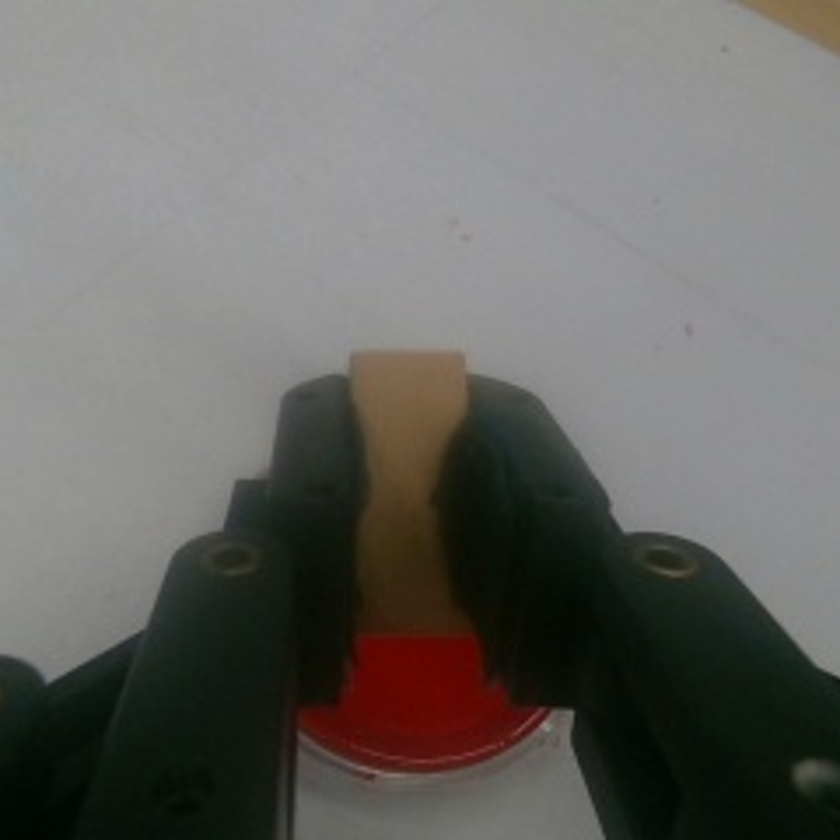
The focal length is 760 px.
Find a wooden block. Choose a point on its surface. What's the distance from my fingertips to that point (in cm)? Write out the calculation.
Where the fingertips would meet: pixel (401, 478), depth ~ 11.2 cm
Wooden block: pixel (407, 383), depth ~ 10.4 cm
Forward = object depth - fingertip depth = 10.4 - 11.2 = -0.8 cm
Right of the fingertips ~ 0.0 cm
Down from the fingertips ~ -1.4 cm
Total distance = sqrt(forward**2 + right**2 + down**2) = sqrt((-0.8)**2 + 0.0**2 + (-1.4)**2) = 1.6 cm
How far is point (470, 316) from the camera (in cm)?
21.2
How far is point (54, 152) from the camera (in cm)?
21.9
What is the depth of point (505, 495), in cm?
8.5
